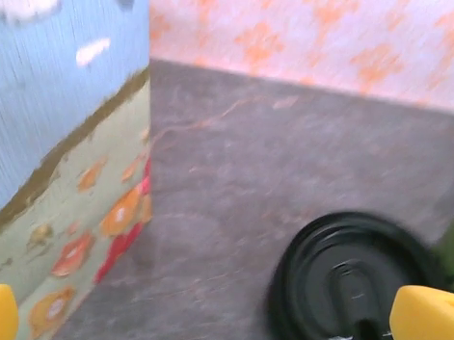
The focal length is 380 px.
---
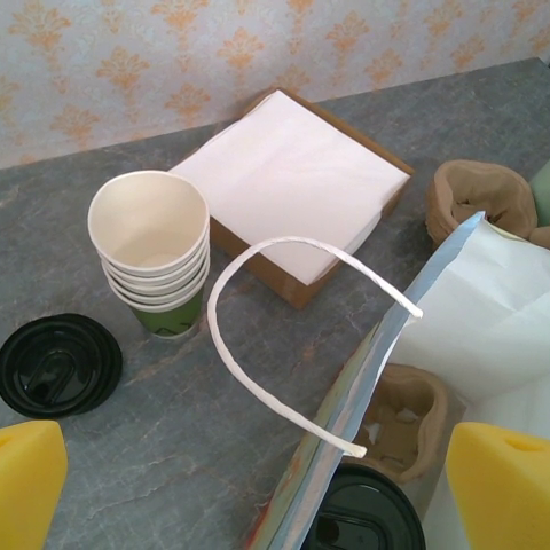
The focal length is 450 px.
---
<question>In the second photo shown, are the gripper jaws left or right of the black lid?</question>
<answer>right</answer>
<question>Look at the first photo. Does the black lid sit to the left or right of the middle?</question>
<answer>right</answer>
